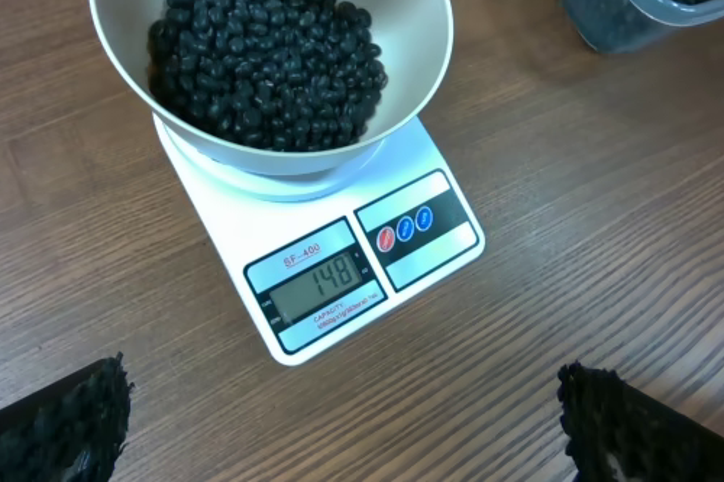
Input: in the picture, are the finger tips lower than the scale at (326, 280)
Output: Yes.
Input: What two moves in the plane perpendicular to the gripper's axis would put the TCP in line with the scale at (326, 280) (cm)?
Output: You'd move 1.8 cm left and 7.6 cm down.
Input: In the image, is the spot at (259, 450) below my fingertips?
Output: Yes.
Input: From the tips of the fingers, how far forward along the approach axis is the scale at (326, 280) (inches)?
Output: 6.2 in in the pointing direction.
